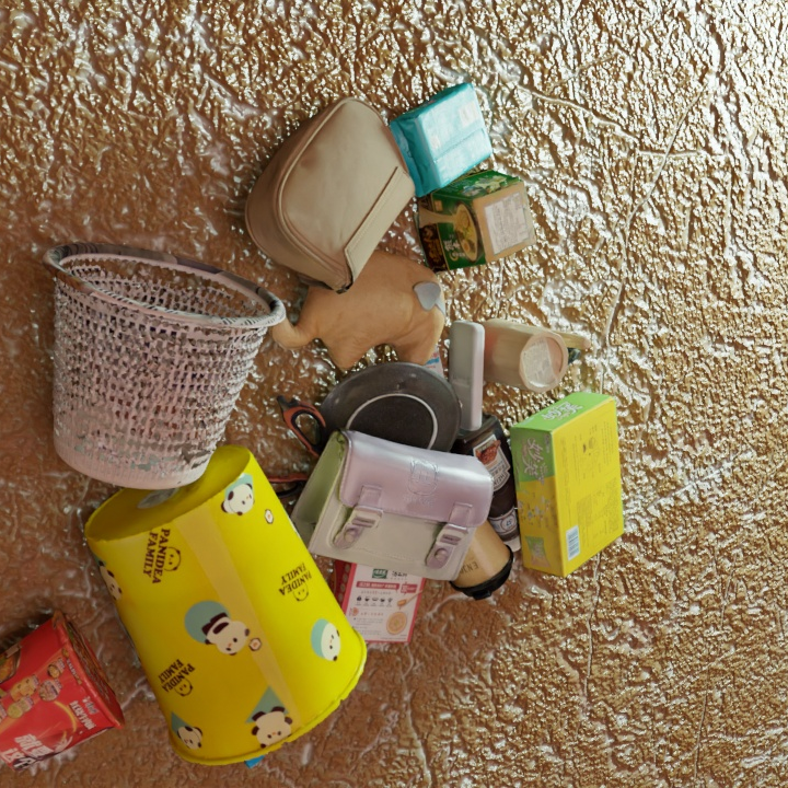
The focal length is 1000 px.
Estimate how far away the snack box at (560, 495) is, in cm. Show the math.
Edge pixels: (561, 399), (573, 571)
Real size across the view ≈ 23.3 cm
Apparent size = √((573 - 561)² + (571 - 399)²) = 172 px
Distance from the camera = focal length · real size / apparent size = 1000 · 23.3 / 172 = 135.5 cm
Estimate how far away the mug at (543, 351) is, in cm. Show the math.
Edge pixels: (482, 325), (591, 346)
Real size across the view ≈ 14.1 cm
Apparent size = √((591 - 482)² + (346 - 325)²) = 111 px
Distance from the camera = focal length · real size / apparent size = 1000 · 14.1 / 111 = 127.0 cm
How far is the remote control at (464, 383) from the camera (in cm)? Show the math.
Edge pixels: (466, 320), (466, 432)
Real size across the view ≈ 14.0 cm
Apparent size = 432 - 320 = 112 px
Distance from the camera = focal length · real size / apparent size = 1000 · 14.0 / 112 = 125.0 cm
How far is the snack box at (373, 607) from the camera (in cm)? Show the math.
Edge pixels: (331, 586), (418, 604)
Real size across the view ≈ 11.1 cm
Apparent size = √((418 - 331)² + (604 - 586)²) = 89 px
Distance from the camera = focal length · real size / apparent size = 1000 · 11.1 / 89 = 124.7 cm
